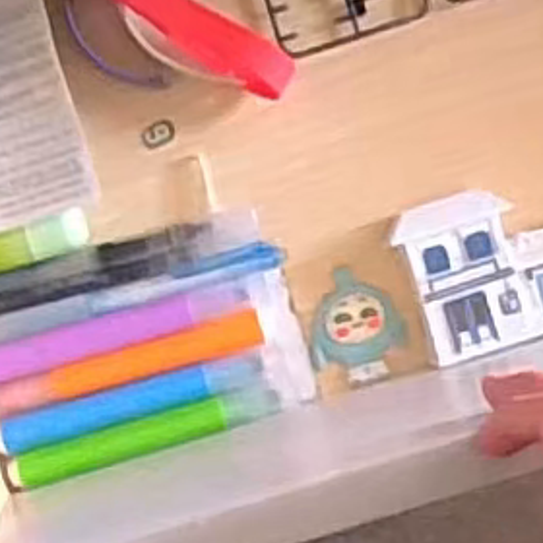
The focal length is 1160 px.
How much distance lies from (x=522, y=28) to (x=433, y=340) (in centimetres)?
14.3

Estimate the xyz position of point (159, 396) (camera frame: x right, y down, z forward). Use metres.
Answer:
(-0.050, 0.056, 0.514)

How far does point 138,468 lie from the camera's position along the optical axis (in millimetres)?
521

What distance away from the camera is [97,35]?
503 millimetres

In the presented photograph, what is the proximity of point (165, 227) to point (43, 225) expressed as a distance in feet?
0.174

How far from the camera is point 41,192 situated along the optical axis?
0.487 m

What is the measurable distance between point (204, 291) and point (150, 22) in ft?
0.384

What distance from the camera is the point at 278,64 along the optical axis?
20.00 inches

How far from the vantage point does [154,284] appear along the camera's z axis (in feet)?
1.665

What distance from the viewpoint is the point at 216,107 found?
520 millimetres

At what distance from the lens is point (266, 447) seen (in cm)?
53.0

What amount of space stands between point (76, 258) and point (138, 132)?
0.062 metres

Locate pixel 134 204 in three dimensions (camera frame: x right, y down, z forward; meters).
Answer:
(-0.060, -0.029, 0.512)

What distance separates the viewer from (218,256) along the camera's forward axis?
50.8 cm

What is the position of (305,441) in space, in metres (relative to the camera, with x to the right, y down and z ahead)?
(0.016, 0.078, 0.531)

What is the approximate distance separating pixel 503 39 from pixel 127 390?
22.8 centimetres

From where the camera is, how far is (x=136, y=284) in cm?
50.7

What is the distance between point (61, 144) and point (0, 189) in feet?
0.107
